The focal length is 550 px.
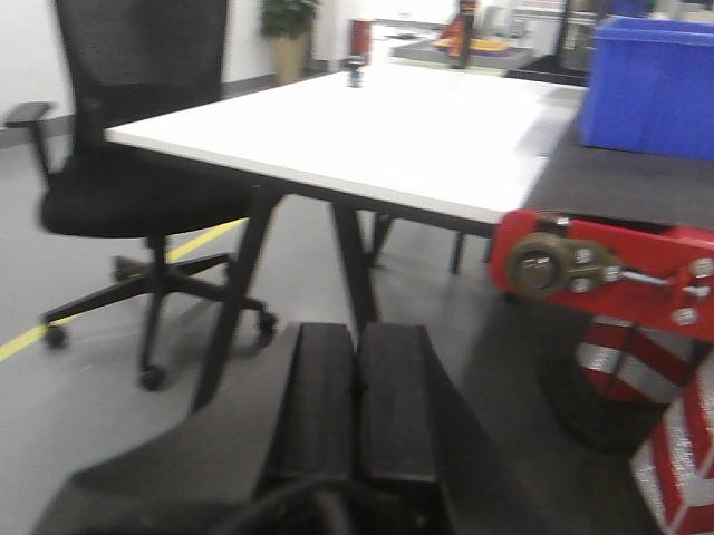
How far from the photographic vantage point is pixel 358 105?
1258 mm

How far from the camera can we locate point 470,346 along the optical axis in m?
1.797

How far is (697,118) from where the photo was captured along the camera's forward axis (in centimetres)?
77.9

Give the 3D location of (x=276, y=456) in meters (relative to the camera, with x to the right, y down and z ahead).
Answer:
(-0.010, 0.030, 0.076)

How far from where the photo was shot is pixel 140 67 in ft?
4.802

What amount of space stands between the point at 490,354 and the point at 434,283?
0.489 metres

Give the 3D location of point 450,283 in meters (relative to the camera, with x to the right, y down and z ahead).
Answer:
(0.413, 0.177, 2.199)

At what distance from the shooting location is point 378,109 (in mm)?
1195

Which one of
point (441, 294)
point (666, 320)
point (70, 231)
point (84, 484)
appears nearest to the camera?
point (84, 484)

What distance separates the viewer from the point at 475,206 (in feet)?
2.358

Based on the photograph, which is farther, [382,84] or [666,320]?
[382,84]

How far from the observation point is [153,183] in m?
1.443

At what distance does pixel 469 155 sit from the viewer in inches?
34.67

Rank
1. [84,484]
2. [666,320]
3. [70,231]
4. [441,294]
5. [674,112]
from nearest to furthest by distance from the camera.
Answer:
1. [84,484]
2. [666,320]
3. [674,112]
4. [70,231]
5. [441,294]

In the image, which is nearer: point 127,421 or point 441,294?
point 127,421

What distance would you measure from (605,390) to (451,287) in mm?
755

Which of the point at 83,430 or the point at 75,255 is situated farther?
the point at 75,255

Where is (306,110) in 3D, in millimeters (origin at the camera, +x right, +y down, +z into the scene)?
(-86, -277, 1191)

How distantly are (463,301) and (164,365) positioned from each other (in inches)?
42.42

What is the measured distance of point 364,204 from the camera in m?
0.782

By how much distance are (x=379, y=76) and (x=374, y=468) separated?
1.635 m

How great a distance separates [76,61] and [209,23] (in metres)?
0.377

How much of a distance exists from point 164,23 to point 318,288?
40.89 inches
